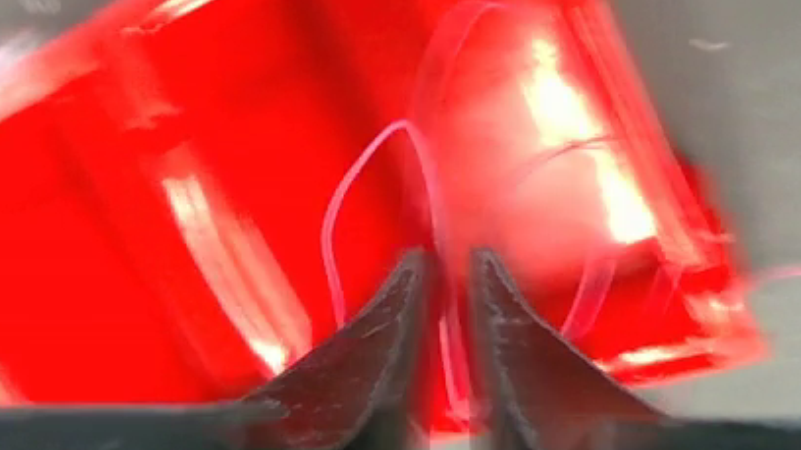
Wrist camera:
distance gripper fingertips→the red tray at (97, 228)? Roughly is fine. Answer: 22 centimeters
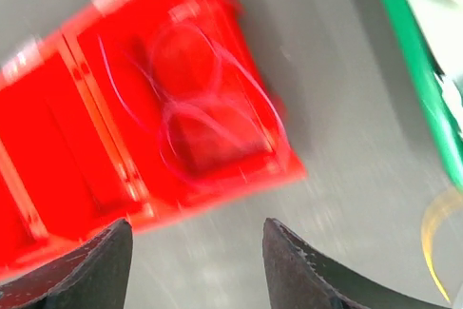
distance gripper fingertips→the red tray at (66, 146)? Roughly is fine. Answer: 29 centimeters
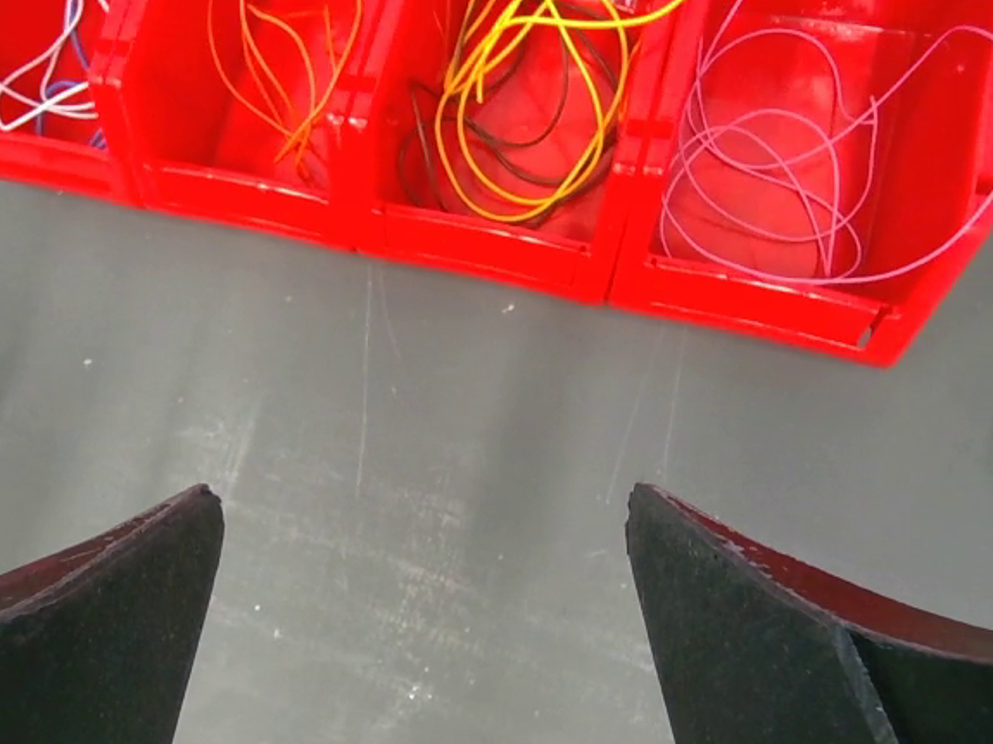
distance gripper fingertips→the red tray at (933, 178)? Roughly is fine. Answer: 25 centimeters
